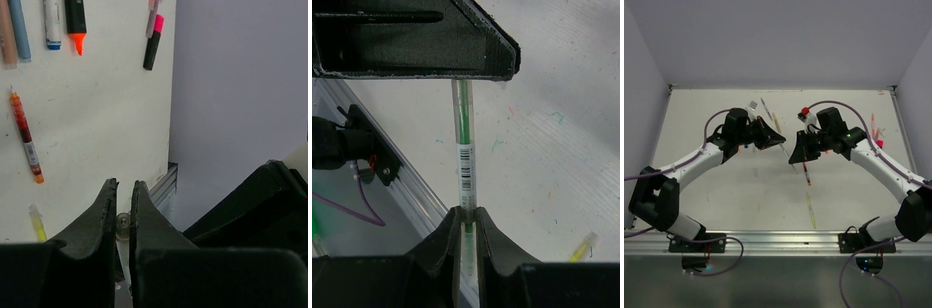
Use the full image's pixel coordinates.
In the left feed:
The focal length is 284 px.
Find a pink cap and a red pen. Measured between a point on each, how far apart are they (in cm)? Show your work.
Pink cap: at (159, 25), depth ~ 54.5 cm
Red pen: at (25, 134), depth ~ 31.0 cm
Difference across the image ~ 26.4 cm
Depth difference = 54.5 - 31.0 = 23.5 cm
Straight-line distance = sqrt(difference across the image**2 + depth difference**2) = sqrt(26.4**2 + 23.5**2) = 35.3 cm
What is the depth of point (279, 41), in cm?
60.8
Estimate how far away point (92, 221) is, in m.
0.09
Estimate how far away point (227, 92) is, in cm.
69.0
